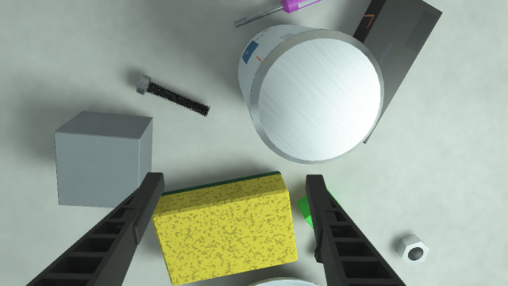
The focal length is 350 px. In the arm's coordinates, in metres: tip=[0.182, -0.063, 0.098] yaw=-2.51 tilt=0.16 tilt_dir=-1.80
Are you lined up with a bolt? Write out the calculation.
Bolt: pixel (169, 95)
Going straight down, the gripper lands at: (225, 100)
Offset right in the image ~ -0.043 m
Offset up in the image ~ 0.007 m
Image right, in the arm's axes = (cos(yaw), sin(yaw)) = (cos(-2.51), sin(-2.51)) = (-0.807, -0.590)
Image up, in the arm's axes = (-sin(yaw), cos(yaw)) = (0.590, -0.807)
Move = offset right * image right + offset up * image up = -0.043 * (-0.807, -0.590) + 0.007 * (0.590, -0.807) = (0.039, 0.020) m
Target = tip + move = (0.182, -0.063) + (0.039, 0.020) = (0.221, -0.043) m
Distance to move = sqrt(0.039**2 + 0.020**2) = 0.044 m
Lined up (within 0.02 m)? 0.044 >= 0.02, so no
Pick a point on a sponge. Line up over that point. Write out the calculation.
Sponge: pixel (225, 227)
Going straight down, the gripper lands at: (225, 100)
Offset right in the image ~ -0.002 m
Offset up in the image ~ -0.098 m
Image right, in the arm's axes = (cos(yaw), sin(yaw)) = (cos(-2.51), sin(-2.51)) = (-0.807, -0.590)
Image up, in the arm's axes = (-sin(yaw), cos(yaw)) = (0.590, -0.807)
Move = offset right * image right + offset up * image up = -0.002 * (-0.807, -0.590) + (-0.098) * (0.590, -0.807) = (-0.056, 0.080) m
Target = tip + move = (0.182, -0.063) + (-0.056, 0.080) = (0.126, 0.017) m
Distance to move = sqrt((-0.056)**2 + 0.080**2) = 0.098 m
Lined up before the move (within 0.02 m)? 0.098 >= 0.02, so no
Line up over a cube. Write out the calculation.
Cube: pixel (101, 158)
Going straight down, the gripper lands at: (225, 100)
Offset right in the image ~ -0.087 m
Offset up in the image ~ -0.027 m
Image right, in the arm's axes = (cos(yaw), sin(yaw)) = (cos(-2.51), sin(-2.51)) = (-0.807, -0.590)
Image up, in the arm's axes = (-sin(yaw), cos(yaw)) = (0.590, -0.807)
Move = offset right * image right + offset up * image up = -0.087 * (-0.807, -0.590) + (-0.027) * (0.590, -0.807) = (0.054, 0.073) m
Target = tip + move = (0.182, -0.063) + (0.054, 0.073) = (0.236, 0.010) m
Distance to move = sqrt(0.054**2 + 0.073**2) = 0.091 m
Lined up before the move (within 0.02 m)? 0.091 >= 0.02, so no
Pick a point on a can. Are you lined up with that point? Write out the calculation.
Can: pixel (310, 91)
Going straight down, the gripper lands at: (225, 100)
Offset right in the image ~ 0.041 m
Offset up in the image ~ 0.029 m
Image right, in the arm's axes = (cos(yaw), sin(yaw)) = (cos(-2.51), sin(-2.51)) = (-0.807, -0.590)
Image up, in the arm's axes = (-sin(yaw), cos(yaw)) = (0.590, -0.807)
Move = offset right * image right + offset up * image up = 0.041 * (-0.807, -0.590) + 0.029 * (0.590, -0.807) = (-0.016, -0.048) m
Target = tip + move = (0.182, -0.063) + (-0.016, -0.048) = (0.166, -0.111) m
Distance to move = sqrt((-0.016)**2 + (-0.048)**2) = 0.051 m
Lined up (within 0.02 m)? 0.051 >= 0.02, so no
